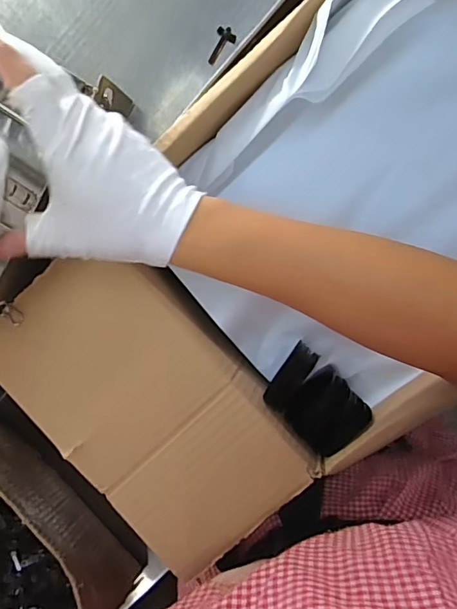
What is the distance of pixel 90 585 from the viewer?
0.455 metres

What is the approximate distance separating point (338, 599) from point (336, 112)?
0.346m

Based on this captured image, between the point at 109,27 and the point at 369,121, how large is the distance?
0.230 metres

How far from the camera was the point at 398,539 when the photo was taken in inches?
9.80

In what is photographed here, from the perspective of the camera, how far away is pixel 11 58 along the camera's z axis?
0.250 m

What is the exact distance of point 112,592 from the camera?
0.480 meters

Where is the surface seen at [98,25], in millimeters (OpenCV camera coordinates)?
(-109, -233, 385)

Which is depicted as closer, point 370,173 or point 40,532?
point 370,173

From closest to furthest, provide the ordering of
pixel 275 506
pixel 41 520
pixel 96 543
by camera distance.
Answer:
1. pixel 275 506
2. pixel 41 520
3. pixel 96 543

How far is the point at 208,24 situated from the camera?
0.372 metres

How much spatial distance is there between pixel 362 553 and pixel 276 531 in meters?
0.158

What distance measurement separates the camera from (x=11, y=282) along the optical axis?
1.224 ft

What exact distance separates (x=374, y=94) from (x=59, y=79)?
9.67 inches

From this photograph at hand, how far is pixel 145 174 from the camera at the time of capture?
278mm

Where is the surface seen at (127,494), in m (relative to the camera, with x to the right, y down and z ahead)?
(-0.084, 0.157, 0.383)

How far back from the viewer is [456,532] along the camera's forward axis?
26.7 cm

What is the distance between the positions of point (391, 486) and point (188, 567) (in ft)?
0.600

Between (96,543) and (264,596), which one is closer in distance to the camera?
(264,596)

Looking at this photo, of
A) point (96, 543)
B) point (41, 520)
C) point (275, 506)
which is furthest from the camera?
point (96, 543)

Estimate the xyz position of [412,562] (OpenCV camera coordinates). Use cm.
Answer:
(9.1, 12.8, 22.9)

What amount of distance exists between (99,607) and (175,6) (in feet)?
1.823

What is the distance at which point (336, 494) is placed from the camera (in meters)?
0.400

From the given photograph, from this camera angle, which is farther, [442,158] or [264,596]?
[442,158]
